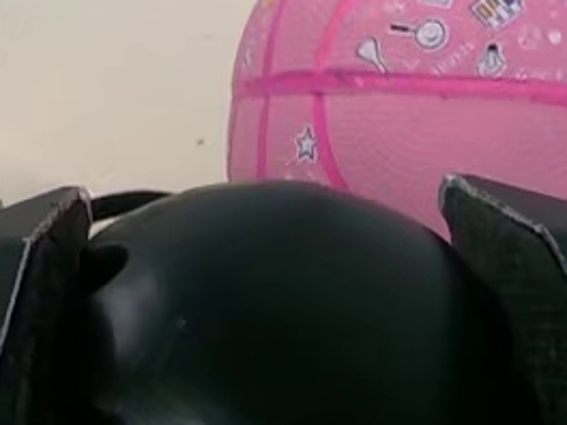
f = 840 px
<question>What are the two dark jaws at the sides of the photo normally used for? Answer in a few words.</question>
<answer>gripping objects</answer>
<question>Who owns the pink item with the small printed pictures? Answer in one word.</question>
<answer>unknown</answer>
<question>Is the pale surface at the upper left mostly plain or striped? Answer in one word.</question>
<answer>plain</answer>
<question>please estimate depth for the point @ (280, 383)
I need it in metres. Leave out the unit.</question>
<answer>0.072</answer>
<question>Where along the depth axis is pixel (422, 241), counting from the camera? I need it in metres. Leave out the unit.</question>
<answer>0.090</answer>
